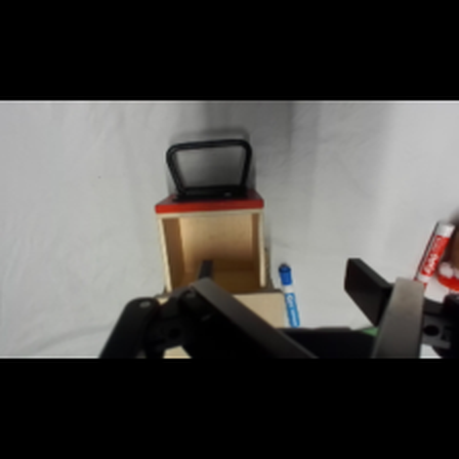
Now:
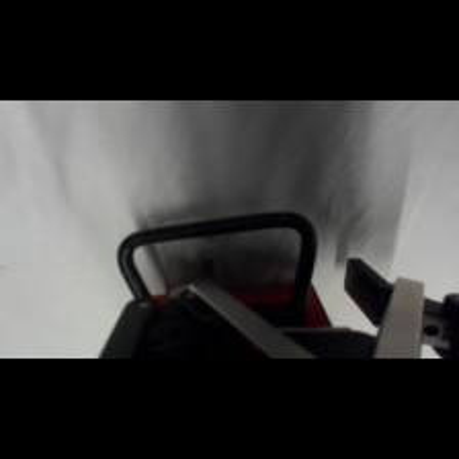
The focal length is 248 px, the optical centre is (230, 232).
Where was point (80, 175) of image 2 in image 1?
[151, 136]
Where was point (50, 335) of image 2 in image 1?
[113, 224]
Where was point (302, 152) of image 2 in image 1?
[251, 137]
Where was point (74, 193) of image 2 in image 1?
[146, 145]
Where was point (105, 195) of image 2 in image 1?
[160, 147]
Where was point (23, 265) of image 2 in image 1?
[110, 180]
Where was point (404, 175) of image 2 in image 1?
[295, 152]
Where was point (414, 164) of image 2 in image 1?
[299, 148]
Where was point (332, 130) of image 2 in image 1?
[264, 129]
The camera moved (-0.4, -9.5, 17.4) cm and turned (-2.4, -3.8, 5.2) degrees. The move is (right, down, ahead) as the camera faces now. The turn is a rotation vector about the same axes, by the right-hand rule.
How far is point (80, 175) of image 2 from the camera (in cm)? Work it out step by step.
In image 1: (151, 136)
Lens distortion: small
Corrected for the turn = (151, 136) rotated by (2.4, 3.8, -5.2) degrees = (159, 133)
Parallax in x = 159 - 80 = 79 px
Pixels from centre = 159 - 230 = -71 px
Depth = (focal length * move right - pixels from centre * move ahead) / parallax = (248 * (-0.4) - (-71) * 17.4) / 79 = (-99.2 - (-1235.4)) / 79 = 1136.2 / 79 = 14.4 cm
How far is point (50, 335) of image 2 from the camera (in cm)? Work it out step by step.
In image 1: (113, 224)
Lens distortion: small
Corrected for the turn = (113, 224) rotated by (2.4, 3.8, -5.2) degrees = (132, 224)
Parallax in y = 224 - 335 = -111 px
Pixels from centre = 224 - 232 = -8 px
Depth = (focal length * move down - pixels from centre * move ahead) / parallax = (248 * (-9.5) - (-8) * 17.4) / (-111) = (-2356 - (-139.2)) / (-111) = -2216.8 / (-111) = 20.0 cm
